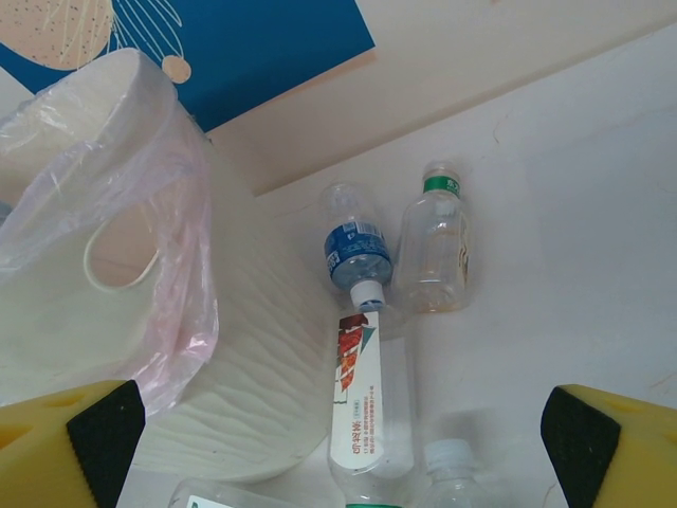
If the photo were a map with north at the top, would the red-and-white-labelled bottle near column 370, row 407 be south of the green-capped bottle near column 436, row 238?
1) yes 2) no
1)

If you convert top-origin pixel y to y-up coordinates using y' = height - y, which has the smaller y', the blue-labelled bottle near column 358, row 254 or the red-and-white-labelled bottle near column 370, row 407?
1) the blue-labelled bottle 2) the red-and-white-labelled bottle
2)

